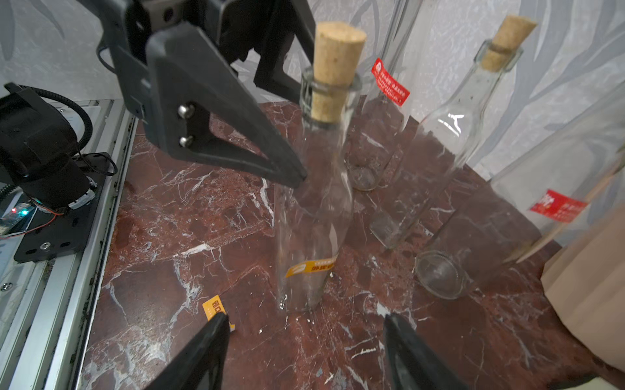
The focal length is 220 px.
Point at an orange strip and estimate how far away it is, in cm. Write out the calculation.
Location: (312, 266)
Opposite edges: (287, 271), (334, 262)
Apparent size = √((334 − 287)² + (271 − 262)²) = 48 px
True size ≈ 4.1 cm
Depth = focal length × true size ÷ apparent size = 220 × 4.1 ÷ 48 = 18.8 cm
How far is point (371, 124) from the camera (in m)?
0.346
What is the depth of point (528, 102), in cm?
42.1
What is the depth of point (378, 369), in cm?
25.0
